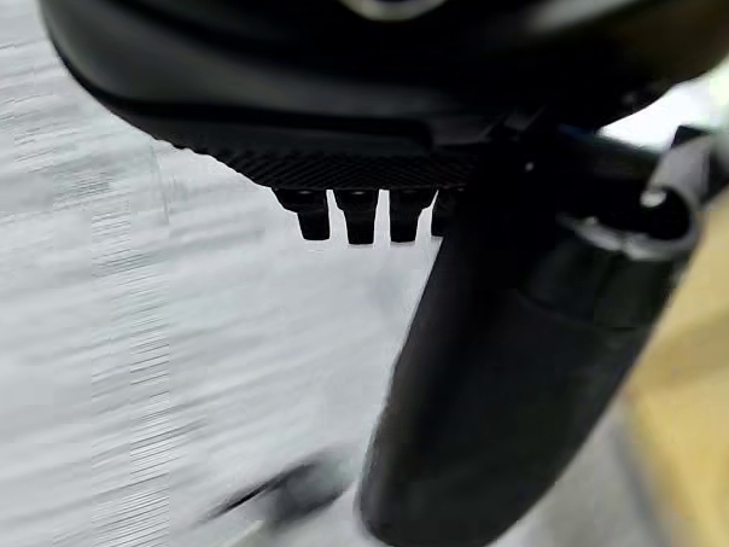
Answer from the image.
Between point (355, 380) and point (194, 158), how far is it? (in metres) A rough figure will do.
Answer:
0.59 metres.
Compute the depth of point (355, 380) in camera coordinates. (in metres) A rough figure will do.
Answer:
0.60 metres.
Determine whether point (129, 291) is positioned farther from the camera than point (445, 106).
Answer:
Yes.
